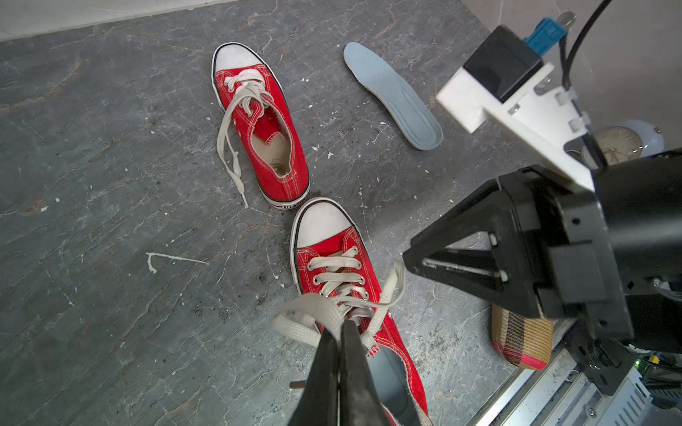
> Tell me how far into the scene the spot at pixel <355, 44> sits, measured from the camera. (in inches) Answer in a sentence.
The camera sees the spot at pixel <355, 44> at a depth of 17.1 inches.
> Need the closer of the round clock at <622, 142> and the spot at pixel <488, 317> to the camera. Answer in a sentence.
Between the spot at pixel <488, 317> and the round clock at <622, 142>, the nearer to the camera turns out to be the spot at pixel <488, 317>.
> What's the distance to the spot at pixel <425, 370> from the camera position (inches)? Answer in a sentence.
The z-distance from the camera to the spot at pixel <425, 370> is 11.3 inches.
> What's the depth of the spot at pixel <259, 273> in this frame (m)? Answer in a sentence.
From the lens, the spot at pixel <259, 273> is about 0.290 metres away.
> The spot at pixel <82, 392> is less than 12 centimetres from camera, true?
Nope
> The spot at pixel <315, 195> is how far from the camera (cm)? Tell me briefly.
The depth of the spot at pixel <315, 195> is 33.6 centimetres.
